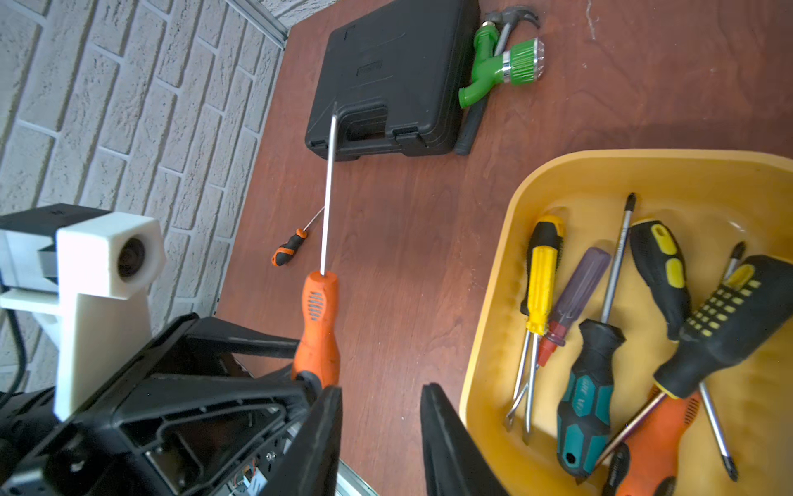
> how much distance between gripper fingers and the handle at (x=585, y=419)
I estimate 7.7 inches.
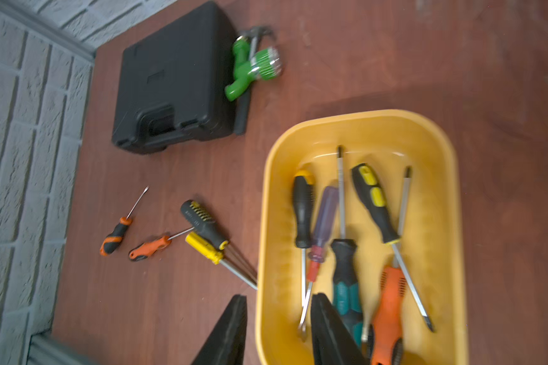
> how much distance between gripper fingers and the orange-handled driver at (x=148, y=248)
I estimate 14.0 inches.
